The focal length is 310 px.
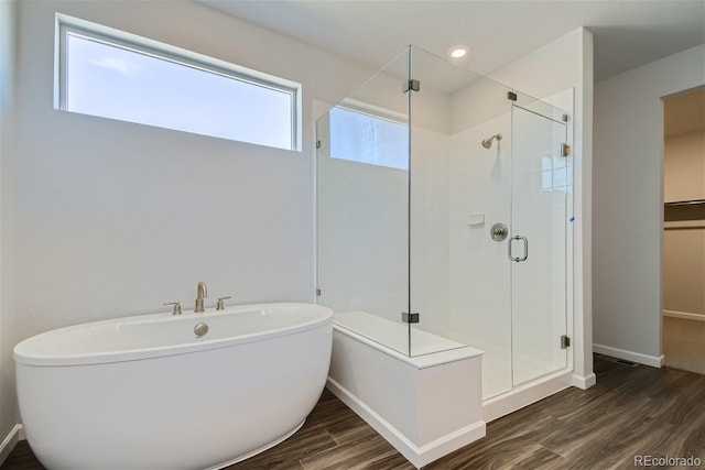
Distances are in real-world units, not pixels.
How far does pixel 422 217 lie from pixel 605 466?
6.52ft

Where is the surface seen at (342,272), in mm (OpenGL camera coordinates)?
(-87, -313, -2584)

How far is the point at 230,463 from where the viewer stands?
1498mm

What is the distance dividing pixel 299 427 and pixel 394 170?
6.06 ft

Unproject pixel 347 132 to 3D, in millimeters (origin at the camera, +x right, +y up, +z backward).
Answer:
(-41, 853, -2578)

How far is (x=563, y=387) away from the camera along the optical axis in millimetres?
2266

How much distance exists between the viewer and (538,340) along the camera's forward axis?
8.11 feet

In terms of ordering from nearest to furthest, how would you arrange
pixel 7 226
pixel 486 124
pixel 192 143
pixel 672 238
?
pixel 7 226 < pixel 192 143 < pixel 486 124 < pixel 672 238

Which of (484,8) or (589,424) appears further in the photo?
(484,8)

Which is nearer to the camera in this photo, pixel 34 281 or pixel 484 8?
pixel 34 281

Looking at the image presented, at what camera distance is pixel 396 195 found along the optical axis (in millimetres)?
2377

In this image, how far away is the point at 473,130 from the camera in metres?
3.09

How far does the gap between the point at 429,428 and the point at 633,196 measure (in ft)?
9.39

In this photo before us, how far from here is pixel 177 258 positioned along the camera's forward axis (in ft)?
6.72

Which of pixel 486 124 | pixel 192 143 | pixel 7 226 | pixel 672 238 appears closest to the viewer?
pixel 7 226

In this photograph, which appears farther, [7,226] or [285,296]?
[285,296]

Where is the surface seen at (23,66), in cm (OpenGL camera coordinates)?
(-177, 91, -166)

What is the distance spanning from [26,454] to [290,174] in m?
2.17

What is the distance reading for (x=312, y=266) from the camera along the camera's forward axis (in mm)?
2562

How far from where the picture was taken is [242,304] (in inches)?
88.7

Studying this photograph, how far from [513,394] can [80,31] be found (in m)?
3.52

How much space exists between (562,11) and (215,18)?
2.43 metres

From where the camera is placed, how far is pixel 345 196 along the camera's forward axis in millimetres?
2582
